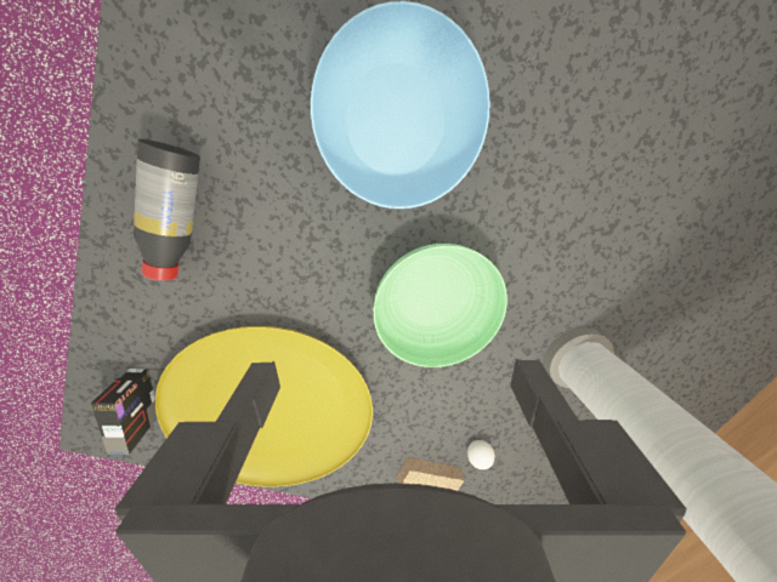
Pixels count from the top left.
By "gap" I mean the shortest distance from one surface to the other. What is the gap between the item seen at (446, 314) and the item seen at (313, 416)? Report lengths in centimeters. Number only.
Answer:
5.9
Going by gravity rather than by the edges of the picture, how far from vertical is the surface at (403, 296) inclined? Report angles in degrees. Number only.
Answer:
89
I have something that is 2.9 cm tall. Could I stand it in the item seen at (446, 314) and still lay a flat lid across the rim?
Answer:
yes
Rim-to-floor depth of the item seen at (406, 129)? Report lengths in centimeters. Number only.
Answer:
4.7
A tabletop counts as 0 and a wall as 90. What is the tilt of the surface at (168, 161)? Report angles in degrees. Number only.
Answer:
24
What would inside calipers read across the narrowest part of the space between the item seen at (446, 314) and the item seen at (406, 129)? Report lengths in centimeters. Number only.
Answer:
4.4
